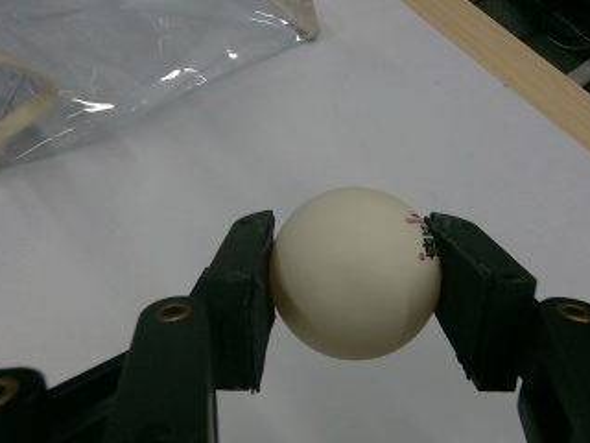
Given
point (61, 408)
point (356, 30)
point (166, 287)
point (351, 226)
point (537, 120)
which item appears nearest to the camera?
point (61, 408)

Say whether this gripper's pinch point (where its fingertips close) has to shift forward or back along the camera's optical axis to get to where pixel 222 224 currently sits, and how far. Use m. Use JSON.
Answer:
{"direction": "forward", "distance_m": 0.118}

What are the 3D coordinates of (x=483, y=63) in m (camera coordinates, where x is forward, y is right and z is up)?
(0.353, 0.172, 0.144)

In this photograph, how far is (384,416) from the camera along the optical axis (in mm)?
192

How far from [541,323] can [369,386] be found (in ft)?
0.485

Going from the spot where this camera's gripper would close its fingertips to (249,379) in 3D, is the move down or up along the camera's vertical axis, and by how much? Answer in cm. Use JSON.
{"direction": "down", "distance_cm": 2.3}

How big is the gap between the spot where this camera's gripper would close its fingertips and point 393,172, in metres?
0.161

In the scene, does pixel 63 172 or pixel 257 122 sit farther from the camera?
pixel 257 122

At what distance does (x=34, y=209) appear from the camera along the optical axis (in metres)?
0.223

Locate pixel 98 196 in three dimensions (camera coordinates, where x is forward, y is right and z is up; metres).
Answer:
(0.230, -0.109, 0.014)

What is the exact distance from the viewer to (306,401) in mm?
191

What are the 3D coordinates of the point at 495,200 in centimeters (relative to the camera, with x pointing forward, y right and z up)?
(25.8, 13.3, 1.4)

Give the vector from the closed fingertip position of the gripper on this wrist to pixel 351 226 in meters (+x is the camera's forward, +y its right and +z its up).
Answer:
(-0.027, -0.004, 0.005)

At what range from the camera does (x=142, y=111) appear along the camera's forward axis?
0.261 metres

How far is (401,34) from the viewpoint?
1.074 feet

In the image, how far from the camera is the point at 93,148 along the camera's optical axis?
0.244 metres

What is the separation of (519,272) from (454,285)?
1.3cm

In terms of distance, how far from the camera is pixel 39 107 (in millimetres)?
215

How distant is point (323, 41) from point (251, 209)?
16.1 centimetres

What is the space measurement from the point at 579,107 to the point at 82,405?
0.422m

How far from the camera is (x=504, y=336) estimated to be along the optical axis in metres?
0.070

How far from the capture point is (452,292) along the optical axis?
0.081m

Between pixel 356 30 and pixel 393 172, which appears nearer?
pixel 393 172

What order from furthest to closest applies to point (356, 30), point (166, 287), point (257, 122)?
1. point (356, 30)
2. point (257, 122)
3. point (166, 287)

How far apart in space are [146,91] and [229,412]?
0.669 feet

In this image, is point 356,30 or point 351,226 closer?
point 351,226

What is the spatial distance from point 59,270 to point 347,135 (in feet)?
0.609
